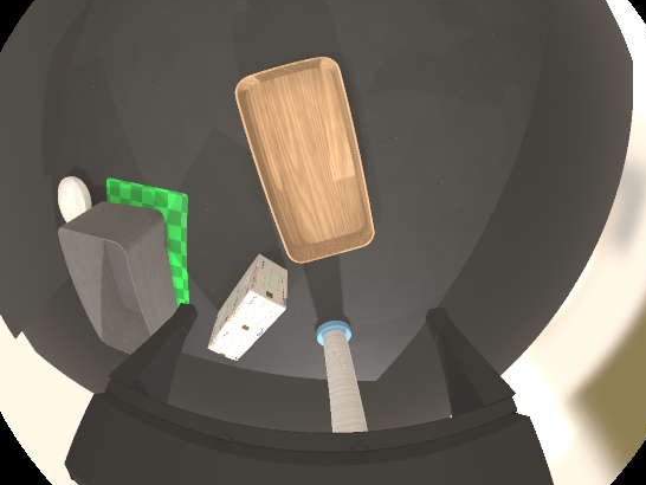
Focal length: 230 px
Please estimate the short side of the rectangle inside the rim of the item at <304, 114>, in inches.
5.8
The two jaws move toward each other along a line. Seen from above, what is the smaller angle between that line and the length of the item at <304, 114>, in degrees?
76
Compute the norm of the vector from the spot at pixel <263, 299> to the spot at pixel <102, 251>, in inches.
17.5
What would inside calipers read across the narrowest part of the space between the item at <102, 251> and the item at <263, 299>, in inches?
4.5
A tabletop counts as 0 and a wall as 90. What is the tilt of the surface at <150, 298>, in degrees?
90
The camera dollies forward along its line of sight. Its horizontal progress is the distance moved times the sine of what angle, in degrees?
28
